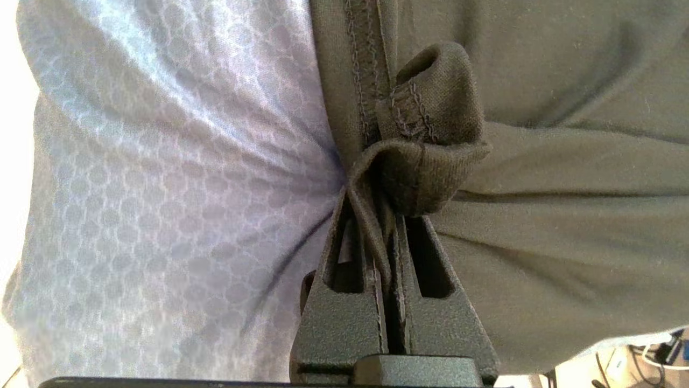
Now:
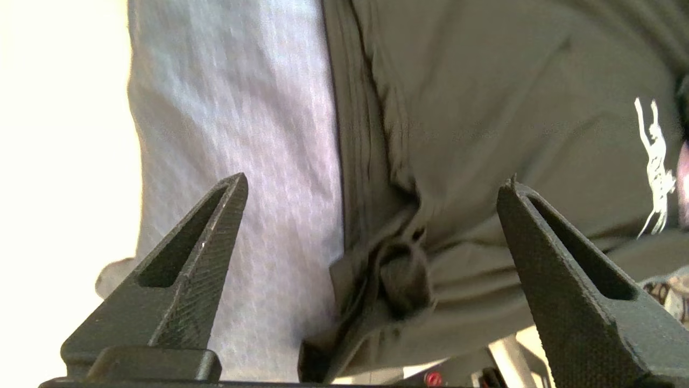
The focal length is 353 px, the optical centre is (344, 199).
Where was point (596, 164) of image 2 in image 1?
out of view
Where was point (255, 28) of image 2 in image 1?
out of view
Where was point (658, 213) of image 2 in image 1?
out of view
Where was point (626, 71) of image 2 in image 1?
out of view
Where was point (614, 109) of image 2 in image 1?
out of view
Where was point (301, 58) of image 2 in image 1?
out of view
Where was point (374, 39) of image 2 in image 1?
out of view
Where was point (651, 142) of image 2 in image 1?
out of view
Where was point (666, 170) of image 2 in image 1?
out of view
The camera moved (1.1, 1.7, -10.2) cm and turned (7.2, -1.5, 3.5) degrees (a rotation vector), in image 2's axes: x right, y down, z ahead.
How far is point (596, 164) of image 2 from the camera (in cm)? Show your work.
Same point in image 1: out of view, so can't triangulate
Depth ≈ 29.2 cm
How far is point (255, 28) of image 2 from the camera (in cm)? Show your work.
Same point in image 1: out of view, so can't triangulate
Depth ≈ 20.4 cm
